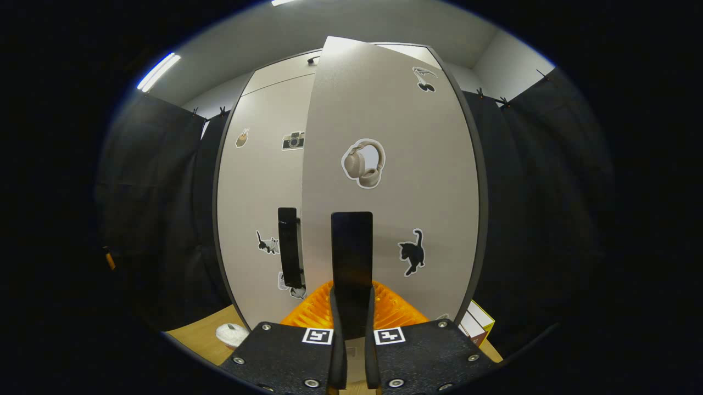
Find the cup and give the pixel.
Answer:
(232,333)

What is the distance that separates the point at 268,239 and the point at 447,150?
0.239 metres

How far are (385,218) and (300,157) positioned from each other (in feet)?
0.415

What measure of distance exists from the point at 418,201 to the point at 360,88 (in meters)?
0.157

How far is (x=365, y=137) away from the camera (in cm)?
16.3

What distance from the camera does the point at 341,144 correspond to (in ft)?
0.535

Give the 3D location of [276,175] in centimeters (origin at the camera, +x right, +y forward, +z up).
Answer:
(-9.4, 20.2, 3.6)

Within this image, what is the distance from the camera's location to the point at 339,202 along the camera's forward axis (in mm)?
161

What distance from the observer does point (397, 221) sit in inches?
6.31

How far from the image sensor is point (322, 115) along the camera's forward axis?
0.164 meters

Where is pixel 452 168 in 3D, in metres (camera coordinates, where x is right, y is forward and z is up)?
(0.105, 0.160, 0.039)

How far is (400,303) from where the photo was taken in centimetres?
10.5

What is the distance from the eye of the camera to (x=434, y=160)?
161 mm

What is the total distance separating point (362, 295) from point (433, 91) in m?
0.261

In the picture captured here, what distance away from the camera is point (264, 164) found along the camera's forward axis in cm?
20.5
